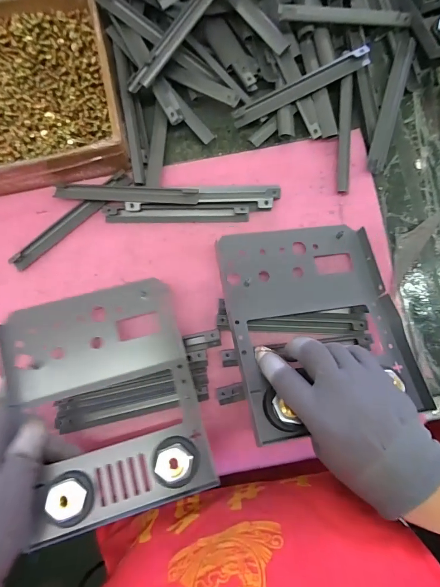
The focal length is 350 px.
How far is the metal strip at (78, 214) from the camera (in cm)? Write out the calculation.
Endpoints: (15, 266), (129, 173)
True span ≈ 15.0 cm
Apparent span = √((129 − 15)² + (266 − 173)²) = 147 px
Distance from the camera = focal length × true span ÷ apparent span = 350 × 15.0 ÷ 147 = 35.7 cm
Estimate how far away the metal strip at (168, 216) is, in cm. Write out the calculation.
Endpoints: (105, 215), (248, 214)
True span ≈ 14.7 cm
Apparent span = √((248 − 105)² + (215 − 214)²) = 143 px
Distance from the camera = focal length × true span ÷ apparent span = 350 × 14.7 ÷ 143 = 36.0 cm
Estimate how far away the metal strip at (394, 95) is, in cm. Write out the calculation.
Endpoints: (409, 36), (373, 173)
True span ≈ 15.1 cm
Apparent span = √((409 − 373)² + (173 − 36)²) = 142 px
Distance from the camera = focal length × true span ÷ apparent span = 350 × 15.1 ÷ 142 = 37.2 cm
